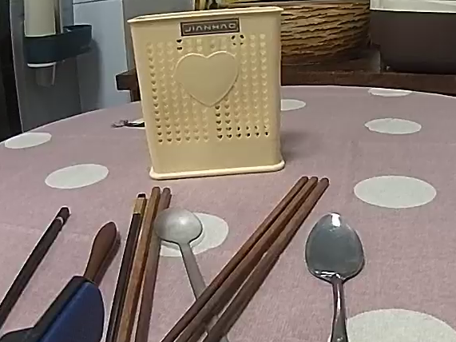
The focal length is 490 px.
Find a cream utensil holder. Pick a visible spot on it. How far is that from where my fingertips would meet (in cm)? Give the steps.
Where the fingertips would meet: pixel (303, 274), depth ~ 12.9 cm
Cream utensil holder: pixel (208, 71), depth ~ 44.1 cm
Forward = object depth - fingertip depth = 44.1 - 12.9 = 31.2 cm
Right of the fingertips ~ -8.5 cm
Down from the fingertips ~ -9.8 cm
Distance = sqrt(forward**2 + right**2 + down**2) = sqrt(31.2**2 + (-8.5)**2 + (-9.8)**2) = 33.8 cm
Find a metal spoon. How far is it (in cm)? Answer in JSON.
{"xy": [331, 252], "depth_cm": 30.5}
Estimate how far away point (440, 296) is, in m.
0.272
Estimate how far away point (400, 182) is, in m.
0.440
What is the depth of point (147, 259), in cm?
31.7
